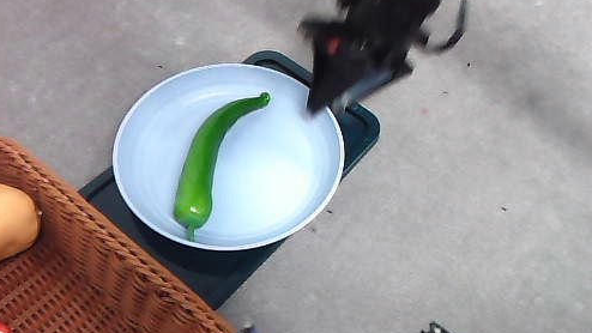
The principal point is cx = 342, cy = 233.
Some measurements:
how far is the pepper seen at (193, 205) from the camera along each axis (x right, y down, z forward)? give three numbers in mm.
(-125, -23, 458)
